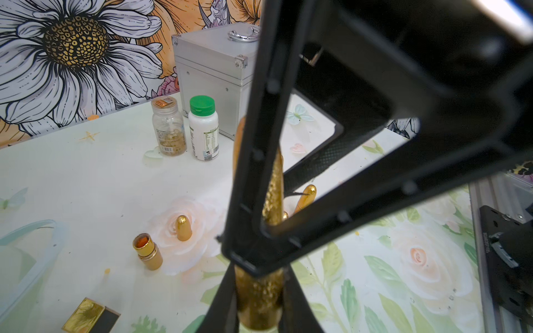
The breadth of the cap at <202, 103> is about 38 millimetres.
